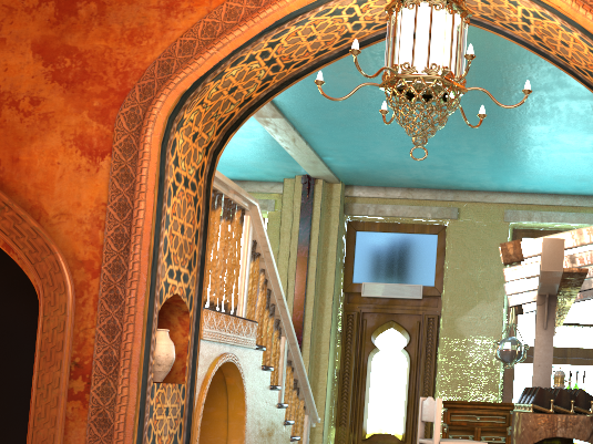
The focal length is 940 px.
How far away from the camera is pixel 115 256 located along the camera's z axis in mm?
6857

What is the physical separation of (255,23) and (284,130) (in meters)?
4.88

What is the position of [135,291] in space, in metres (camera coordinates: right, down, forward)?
(-1.03, 0.48, 6.72)

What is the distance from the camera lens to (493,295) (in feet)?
45.6

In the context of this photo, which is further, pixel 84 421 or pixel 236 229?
pixel 236 229

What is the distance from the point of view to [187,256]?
7.54 meters

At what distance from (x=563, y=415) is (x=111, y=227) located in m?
3.61

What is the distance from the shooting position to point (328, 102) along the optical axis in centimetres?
1062

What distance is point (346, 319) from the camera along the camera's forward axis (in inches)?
569

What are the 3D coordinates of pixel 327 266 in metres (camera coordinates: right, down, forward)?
(0.45, 0.65, 14.21)

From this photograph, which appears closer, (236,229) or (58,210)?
(58,210)

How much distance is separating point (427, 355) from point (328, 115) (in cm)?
462

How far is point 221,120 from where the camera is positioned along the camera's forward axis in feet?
25.4

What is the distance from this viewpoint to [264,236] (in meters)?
9.56

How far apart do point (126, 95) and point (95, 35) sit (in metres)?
0.48

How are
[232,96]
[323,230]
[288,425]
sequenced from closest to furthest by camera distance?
[232,96]
[288,425]
[323,230]

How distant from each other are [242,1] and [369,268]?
801cm

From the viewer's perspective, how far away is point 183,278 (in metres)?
7.46

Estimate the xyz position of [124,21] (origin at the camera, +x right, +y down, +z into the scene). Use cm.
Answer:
(-114, -134, 717)

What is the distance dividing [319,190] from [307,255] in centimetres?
96

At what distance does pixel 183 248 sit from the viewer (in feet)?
24.4

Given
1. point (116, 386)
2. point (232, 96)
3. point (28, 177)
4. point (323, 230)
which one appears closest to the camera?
point (116, 386)

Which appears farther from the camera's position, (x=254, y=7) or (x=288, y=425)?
(x=288, y=425)
